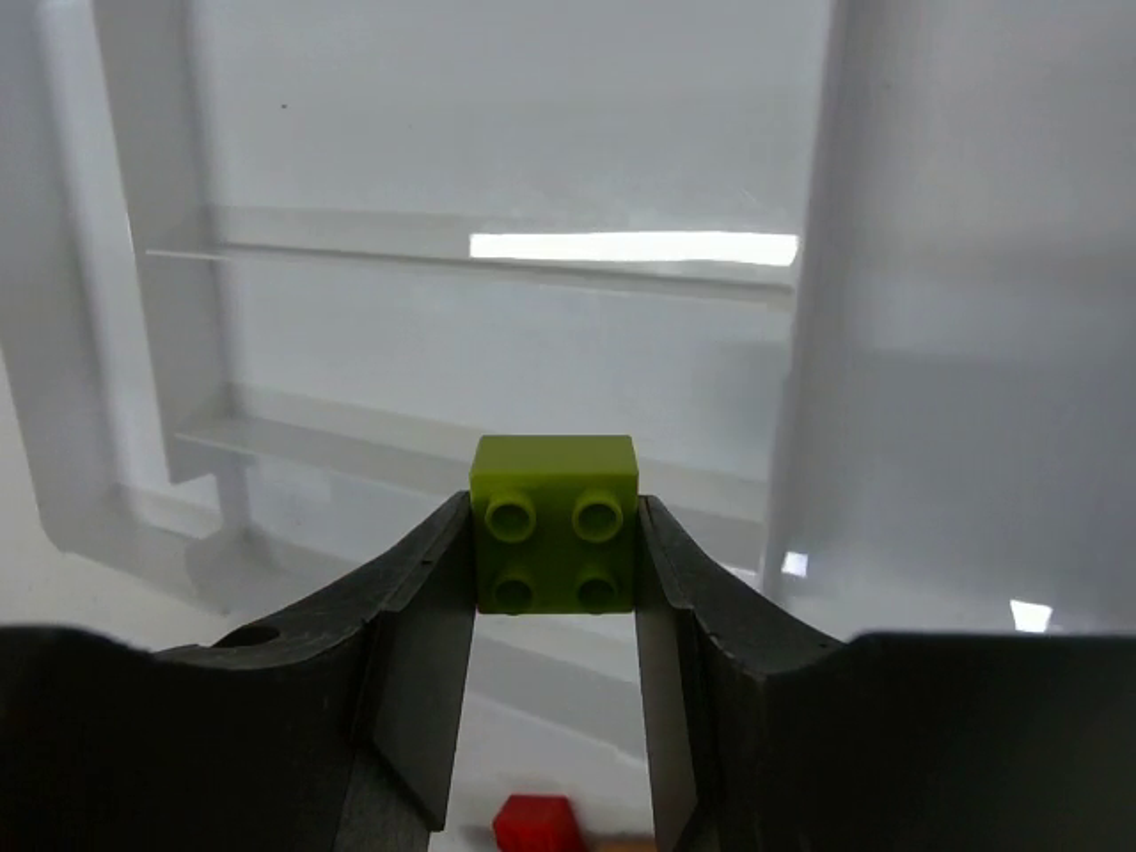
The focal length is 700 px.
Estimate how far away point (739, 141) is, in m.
0.208
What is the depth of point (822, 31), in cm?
19.1
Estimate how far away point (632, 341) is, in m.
0.240
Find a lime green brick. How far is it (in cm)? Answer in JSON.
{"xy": [554, 497], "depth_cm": 13.1}
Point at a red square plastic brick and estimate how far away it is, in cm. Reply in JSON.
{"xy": [535, 824], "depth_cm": 30.9}
